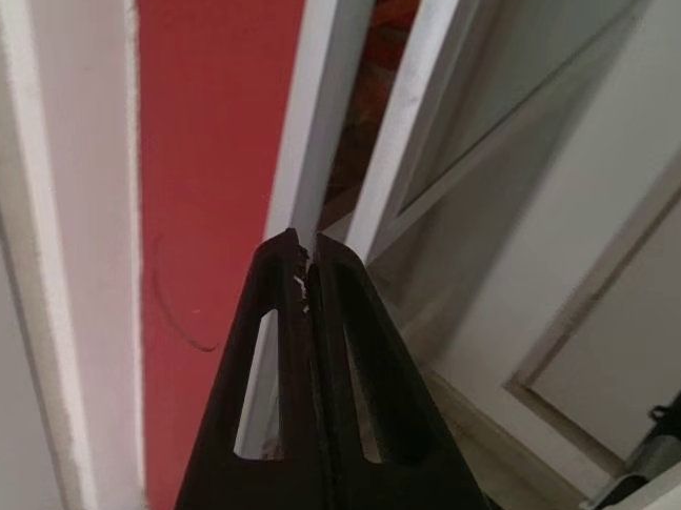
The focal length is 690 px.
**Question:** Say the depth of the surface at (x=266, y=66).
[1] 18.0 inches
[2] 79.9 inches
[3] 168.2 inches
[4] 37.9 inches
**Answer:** 1

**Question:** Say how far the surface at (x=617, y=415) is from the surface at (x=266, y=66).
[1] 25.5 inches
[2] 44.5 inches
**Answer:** 2

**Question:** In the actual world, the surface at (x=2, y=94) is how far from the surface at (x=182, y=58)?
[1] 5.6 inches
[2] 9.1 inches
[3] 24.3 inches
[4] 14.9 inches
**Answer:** 1

